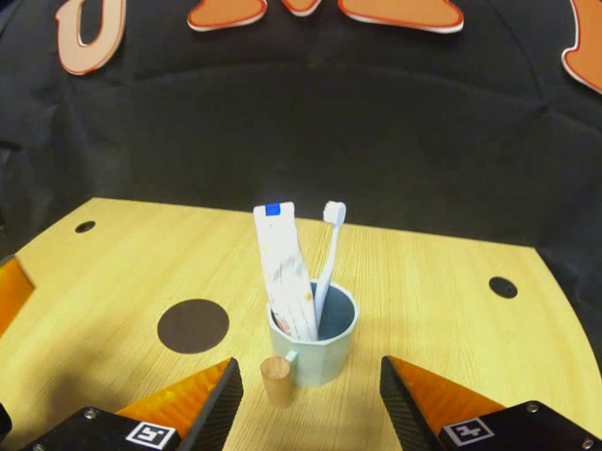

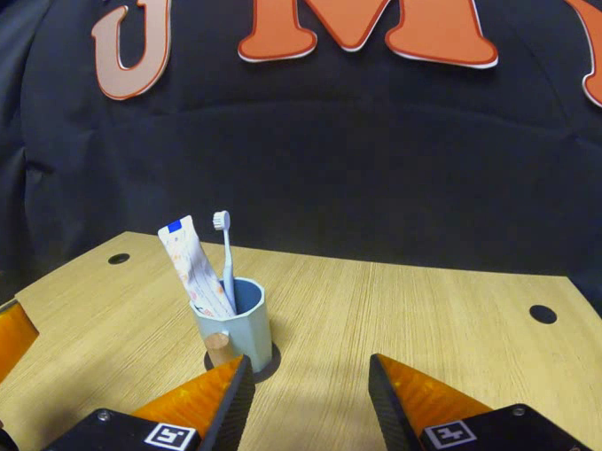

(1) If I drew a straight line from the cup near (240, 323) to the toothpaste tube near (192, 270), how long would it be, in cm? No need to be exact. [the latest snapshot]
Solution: 7cm
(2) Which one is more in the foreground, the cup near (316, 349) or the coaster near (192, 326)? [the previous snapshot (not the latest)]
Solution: the cup
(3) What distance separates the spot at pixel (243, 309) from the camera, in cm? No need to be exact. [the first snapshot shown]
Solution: 37cm
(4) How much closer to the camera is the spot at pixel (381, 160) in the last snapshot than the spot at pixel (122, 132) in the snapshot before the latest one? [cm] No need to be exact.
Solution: 7cm
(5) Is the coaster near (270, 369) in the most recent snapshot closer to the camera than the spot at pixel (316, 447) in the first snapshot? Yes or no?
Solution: no
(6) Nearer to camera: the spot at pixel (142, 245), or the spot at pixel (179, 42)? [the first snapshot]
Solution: the spot at pixel (179, 42)
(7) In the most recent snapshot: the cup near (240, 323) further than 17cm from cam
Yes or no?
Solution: yes
